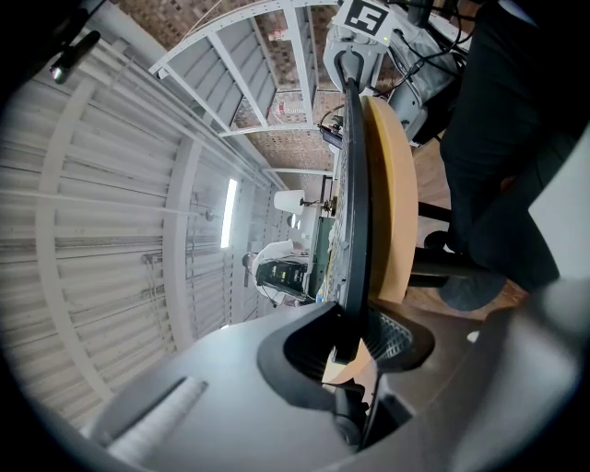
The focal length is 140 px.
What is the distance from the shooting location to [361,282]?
0.253 ft

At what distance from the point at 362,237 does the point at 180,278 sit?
2509mm

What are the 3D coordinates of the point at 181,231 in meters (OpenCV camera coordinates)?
(-1.654, -0.038, 1.669)

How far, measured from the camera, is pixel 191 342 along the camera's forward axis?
1.80 m

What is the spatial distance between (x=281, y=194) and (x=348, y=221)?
831 mm

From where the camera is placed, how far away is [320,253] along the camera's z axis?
0.69m

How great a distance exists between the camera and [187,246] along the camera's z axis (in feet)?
6.85

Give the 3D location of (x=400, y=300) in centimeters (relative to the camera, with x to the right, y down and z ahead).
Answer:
(9.7, 6.1, 10.4)

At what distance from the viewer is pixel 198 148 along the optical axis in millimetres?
1631

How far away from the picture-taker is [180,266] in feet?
5.57

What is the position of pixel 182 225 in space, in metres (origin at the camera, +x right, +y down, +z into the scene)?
(-1.635, -0.132, 1.686)

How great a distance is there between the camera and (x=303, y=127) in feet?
3.62

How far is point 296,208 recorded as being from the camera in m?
0.87

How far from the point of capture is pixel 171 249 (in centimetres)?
159.5
